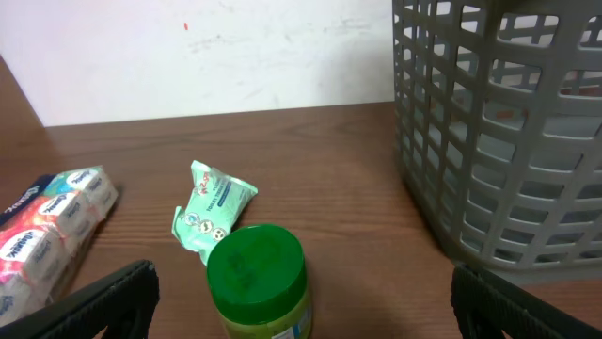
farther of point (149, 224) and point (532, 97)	point (149, 224)
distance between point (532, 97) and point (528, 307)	13.3 cm
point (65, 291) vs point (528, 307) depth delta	23.3 cm
